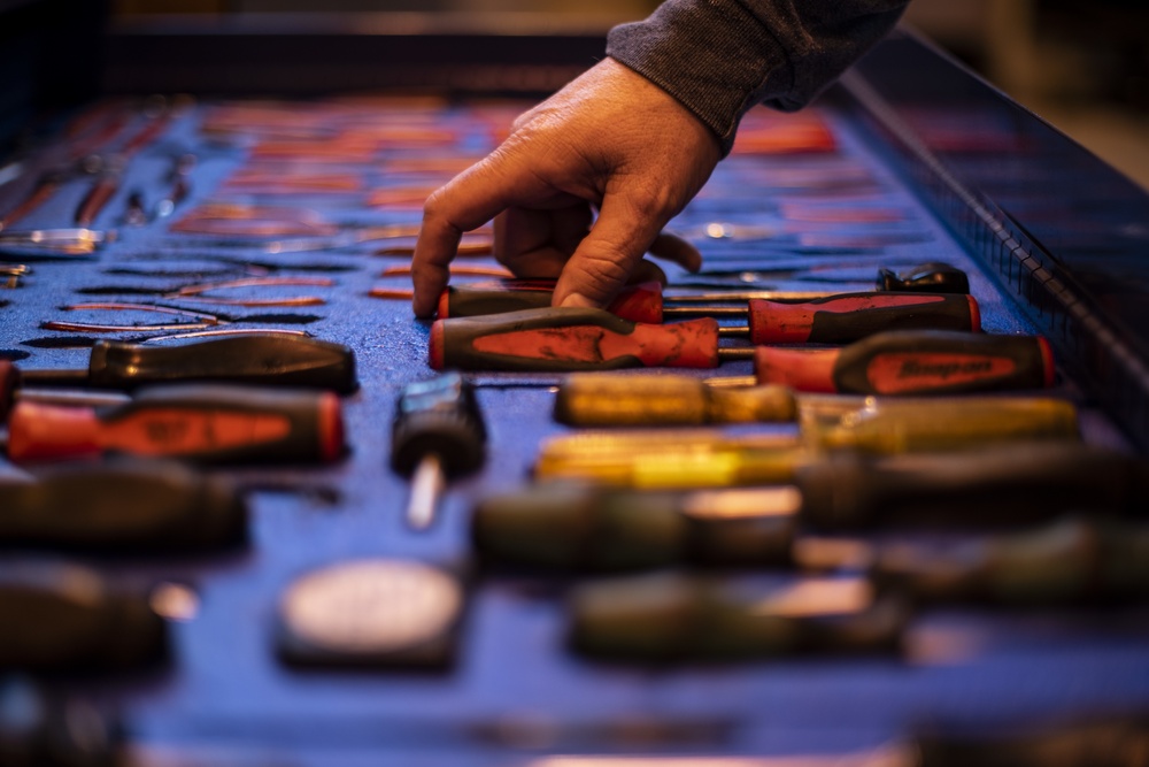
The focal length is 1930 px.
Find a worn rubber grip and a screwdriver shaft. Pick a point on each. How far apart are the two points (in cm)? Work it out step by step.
Worn rubber grip: pixel (187, 426), depth ≈ 68.3 cm
Screwdriver shaft: pixel (425, 492), depth ≈ 65.9 cm
Difference in the image plane ≈ 8.9 cm
Depth difference = 68.3 − 65.9 = 2.4 cm
Total distance = √(difference in the image plane² + depth difference²) = √(8.9² + 2.4²) = 9.2 cm
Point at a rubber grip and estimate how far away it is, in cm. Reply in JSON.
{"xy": [914, 365], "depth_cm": 75.1}
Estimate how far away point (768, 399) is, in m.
0.725
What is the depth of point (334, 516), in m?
0.661
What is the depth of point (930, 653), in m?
0.585
